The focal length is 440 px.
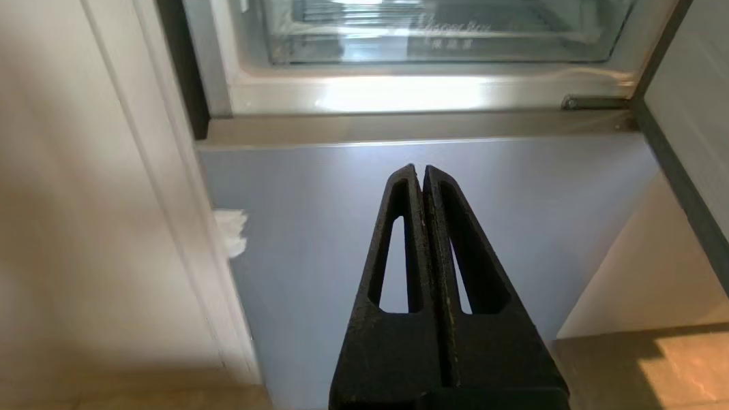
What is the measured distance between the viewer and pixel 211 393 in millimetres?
1031

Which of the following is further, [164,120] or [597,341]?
[597,341]

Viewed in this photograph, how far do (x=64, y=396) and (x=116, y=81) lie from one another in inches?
33.40

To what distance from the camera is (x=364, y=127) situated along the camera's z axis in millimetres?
517

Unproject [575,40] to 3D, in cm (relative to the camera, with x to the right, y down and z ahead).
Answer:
(25.9, -20.2, 52.2)

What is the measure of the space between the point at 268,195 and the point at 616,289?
750 millimetres

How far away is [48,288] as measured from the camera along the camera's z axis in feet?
2.438

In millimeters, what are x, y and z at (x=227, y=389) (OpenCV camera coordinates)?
(-316, 427, 1037)

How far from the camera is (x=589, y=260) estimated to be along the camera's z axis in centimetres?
70.0

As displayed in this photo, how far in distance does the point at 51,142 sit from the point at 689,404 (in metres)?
1.333

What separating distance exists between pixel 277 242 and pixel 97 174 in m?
0.254

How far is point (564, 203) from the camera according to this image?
603 mm

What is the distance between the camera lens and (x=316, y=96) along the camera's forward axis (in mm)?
524

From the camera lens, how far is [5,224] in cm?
63.8

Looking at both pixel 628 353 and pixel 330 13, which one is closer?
pixel 330 13

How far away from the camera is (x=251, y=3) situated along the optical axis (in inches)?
18.13

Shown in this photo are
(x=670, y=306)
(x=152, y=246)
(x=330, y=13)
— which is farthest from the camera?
(x=670, y=306)

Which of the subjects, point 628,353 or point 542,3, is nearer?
point 542,3

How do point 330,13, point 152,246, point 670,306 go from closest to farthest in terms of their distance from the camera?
point 330,13 < point 152,246 < point 670,306

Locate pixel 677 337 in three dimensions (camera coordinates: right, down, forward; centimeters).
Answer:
(81.4, 34.5, 110.8)

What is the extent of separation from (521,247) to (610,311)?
458 millimetres

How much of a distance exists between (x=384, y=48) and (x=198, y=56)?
0.209 metres

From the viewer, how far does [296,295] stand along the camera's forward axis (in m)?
0.685
